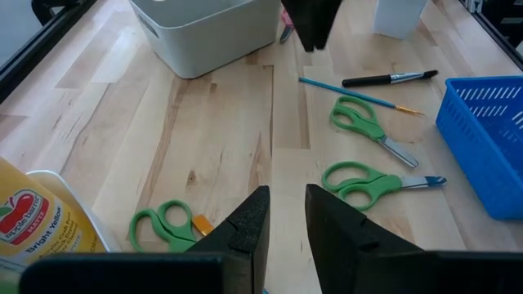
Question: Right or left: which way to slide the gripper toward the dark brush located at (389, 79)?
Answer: right

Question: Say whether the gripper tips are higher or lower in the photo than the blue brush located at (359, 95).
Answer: lower

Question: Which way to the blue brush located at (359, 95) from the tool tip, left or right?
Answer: right

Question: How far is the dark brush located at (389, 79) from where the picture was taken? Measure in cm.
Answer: 36.2 centimetres

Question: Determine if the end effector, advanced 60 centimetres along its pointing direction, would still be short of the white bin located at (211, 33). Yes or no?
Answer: no

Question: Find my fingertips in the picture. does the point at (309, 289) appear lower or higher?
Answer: lower

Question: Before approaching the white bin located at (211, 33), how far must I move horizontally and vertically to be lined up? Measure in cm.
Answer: left by 7.8 centimetres and up by 8.0 centimetres

